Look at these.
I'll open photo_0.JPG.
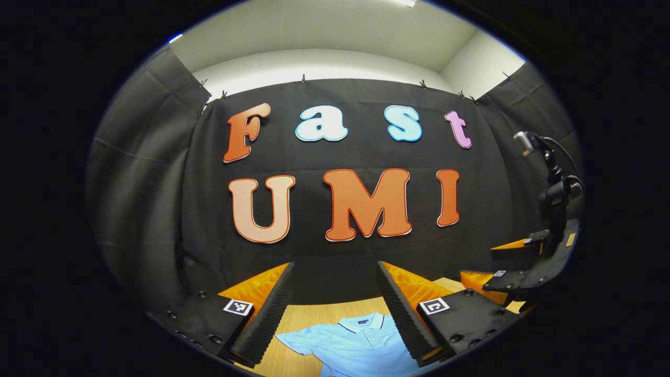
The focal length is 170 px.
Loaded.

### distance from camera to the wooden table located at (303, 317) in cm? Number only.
50.7

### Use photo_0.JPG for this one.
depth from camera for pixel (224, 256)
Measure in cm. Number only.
63.1

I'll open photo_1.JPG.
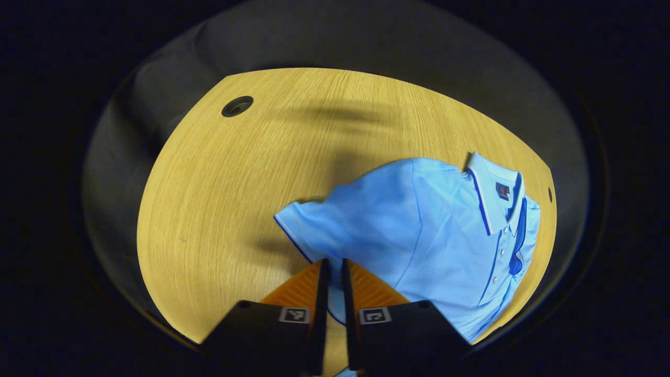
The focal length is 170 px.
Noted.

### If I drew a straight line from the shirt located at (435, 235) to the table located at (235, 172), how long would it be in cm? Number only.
22.6

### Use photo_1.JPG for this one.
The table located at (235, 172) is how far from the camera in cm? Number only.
16.3

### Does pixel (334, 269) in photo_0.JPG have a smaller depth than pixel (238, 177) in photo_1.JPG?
No.

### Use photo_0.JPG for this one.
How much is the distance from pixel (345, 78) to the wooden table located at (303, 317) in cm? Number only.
139.0

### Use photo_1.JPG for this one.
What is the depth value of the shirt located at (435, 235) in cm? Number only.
14.2

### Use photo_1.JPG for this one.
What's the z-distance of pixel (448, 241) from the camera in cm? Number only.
13.9

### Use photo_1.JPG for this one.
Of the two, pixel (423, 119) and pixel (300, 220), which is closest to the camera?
pixel (300, 220)

